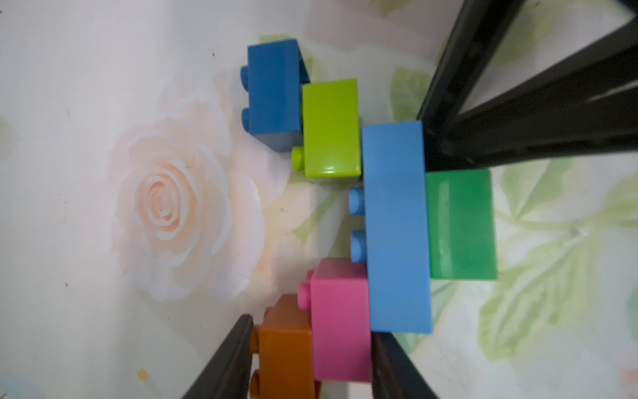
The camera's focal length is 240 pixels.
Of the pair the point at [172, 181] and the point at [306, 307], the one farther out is the point at [172, 181].
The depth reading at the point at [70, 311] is 5.6 in.
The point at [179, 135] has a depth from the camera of 5.2 in.
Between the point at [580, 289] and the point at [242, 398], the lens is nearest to the point at [242, 398].
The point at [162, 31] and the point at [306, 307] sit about 6.4 in from each other.
